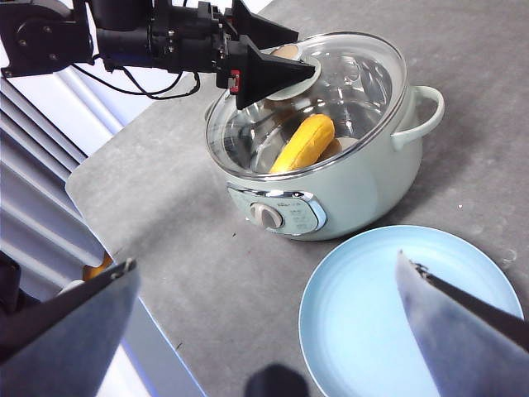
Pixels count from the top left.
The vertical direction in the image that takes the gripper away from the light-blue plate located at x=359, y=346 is up.
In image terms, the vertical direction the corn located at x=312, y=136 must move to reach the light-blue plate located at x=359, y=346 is down.
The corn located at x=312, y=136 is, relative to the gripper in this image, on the right.
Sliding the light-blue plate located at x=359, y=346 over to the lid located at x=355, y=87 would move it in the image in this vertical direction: up.
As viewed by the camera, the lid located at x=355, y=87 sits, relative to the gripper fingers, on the right.
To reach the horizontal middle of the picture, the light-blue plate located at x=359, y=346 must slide left.
